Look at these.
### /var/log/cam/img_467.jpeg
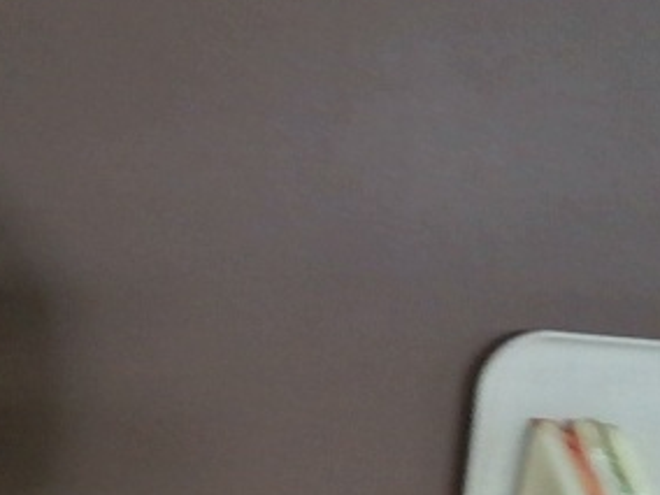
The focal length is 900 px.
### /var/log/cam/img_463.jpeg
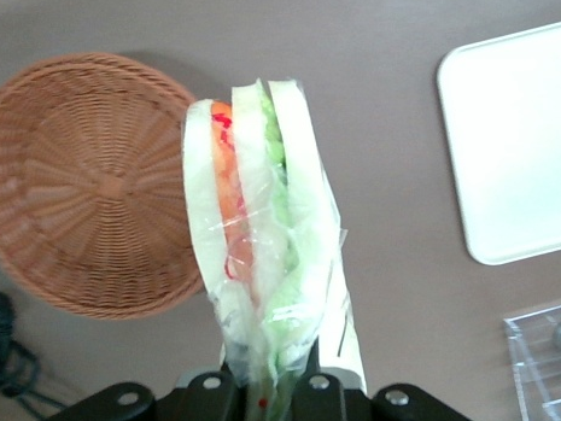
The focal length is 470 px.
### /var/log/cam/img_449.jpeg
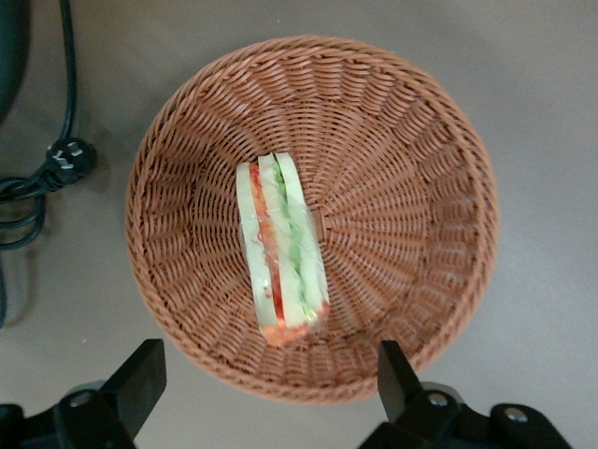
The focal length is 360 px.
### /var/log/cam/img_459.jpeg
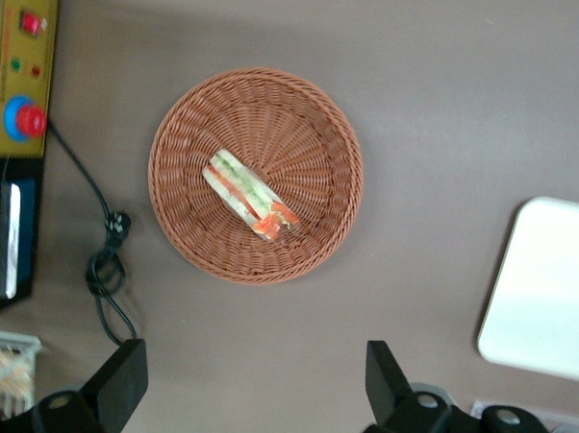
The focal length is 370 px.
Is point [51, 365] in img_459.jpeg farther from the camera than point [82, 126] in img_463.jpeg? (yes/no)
yes
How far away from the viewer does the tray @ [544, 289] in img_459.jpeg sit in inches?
roughly 22.5 inches
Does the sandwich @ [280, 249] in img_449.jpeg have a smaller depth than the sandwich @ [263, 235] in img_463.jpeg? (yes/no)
no
